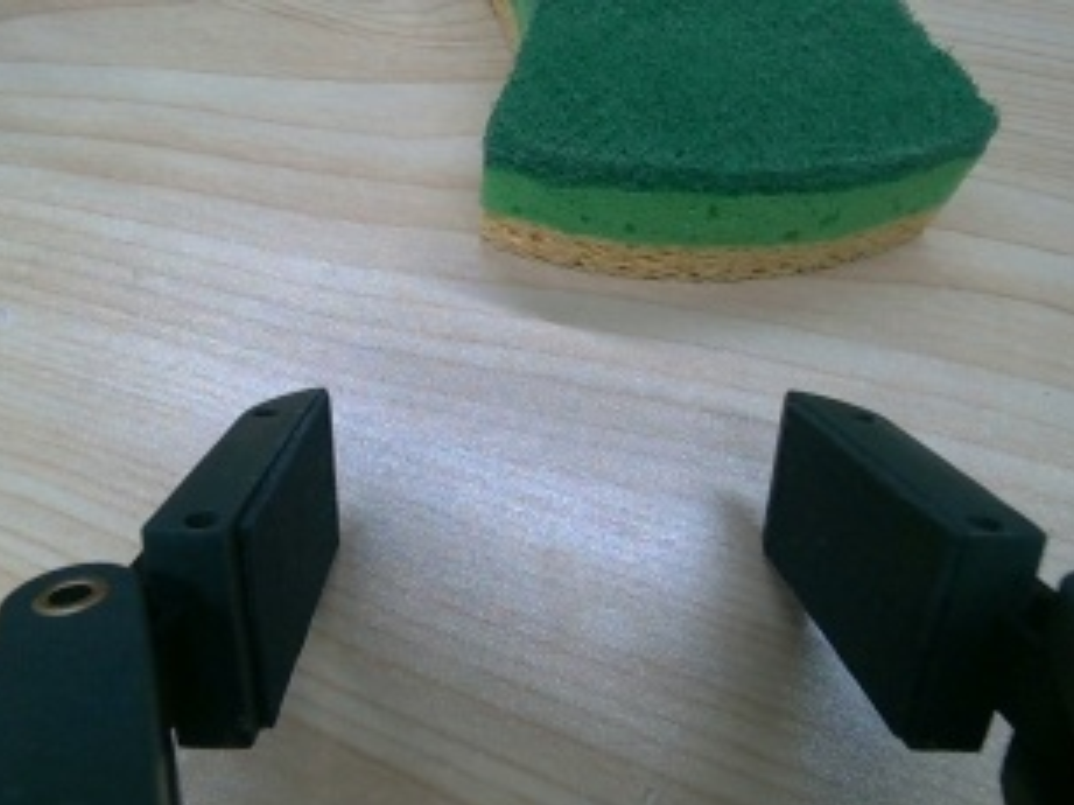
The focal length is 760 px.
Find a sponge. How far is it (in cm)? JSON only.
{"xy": [729, 134], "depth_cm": 11.1}
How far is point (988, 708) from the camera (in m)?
0.068
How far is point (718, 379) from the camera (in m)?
0.123
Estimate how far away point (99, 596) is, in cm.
6.1
